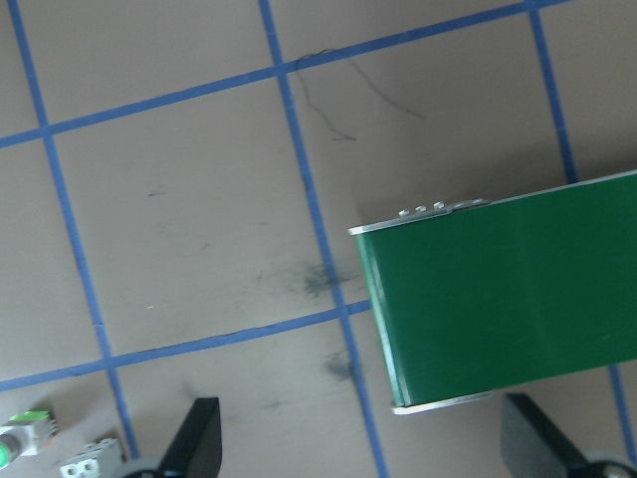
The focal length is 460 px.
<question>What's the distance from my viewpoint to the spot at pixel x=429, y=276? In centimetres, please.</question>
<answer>37.8 cm</answer>
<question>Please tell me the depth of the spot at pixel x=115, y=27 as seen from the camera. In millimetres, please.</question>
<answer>443 mm</answer>
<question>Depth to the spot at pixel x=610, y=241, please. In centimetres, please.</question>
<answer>37.0 cm</answer>
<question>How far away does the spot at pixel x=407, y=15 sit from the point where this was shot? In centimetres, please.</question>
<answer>43.0 cm</answer>
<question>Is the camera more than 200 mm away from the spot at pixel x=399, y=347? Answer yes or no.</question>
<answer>yes</answer>
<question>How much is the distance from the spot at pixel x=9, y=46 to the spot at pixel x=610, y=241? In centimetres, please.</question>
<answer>57.9 cm</answer>
